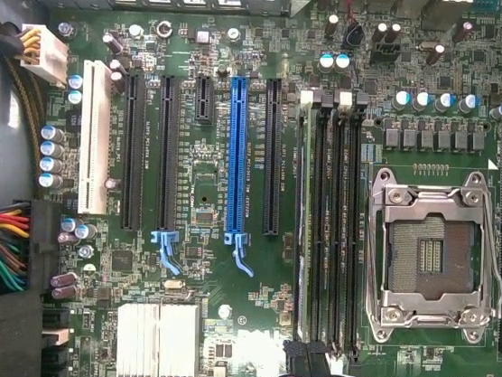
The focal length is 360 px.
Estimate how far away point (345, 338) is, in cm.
21.0
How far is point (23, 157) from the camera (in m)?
0.202
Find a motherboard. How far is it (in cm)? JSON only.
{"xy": [344, 175], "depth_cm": 21.2}
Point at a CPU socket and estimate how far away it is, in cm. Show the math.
Pixel: (432, 261)
Edges: (433, 327), (434, 186)
Size in pixels = sqrt((434 - 433)^2 + (327 - 186)^2) = 141 px
Actual size: about 8.3 cm
Distance = focal length * actual size / size in pixels = 360 * 8.3 / 141 = 21.2 cm
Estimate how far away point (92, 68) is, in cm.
19.8
